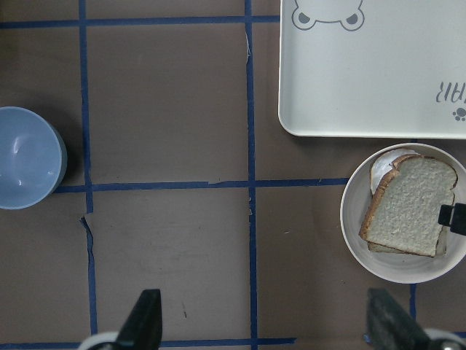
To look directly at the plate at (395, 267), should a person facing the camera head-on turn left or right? Left
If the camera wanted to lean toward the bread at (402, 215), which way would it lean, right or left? Right
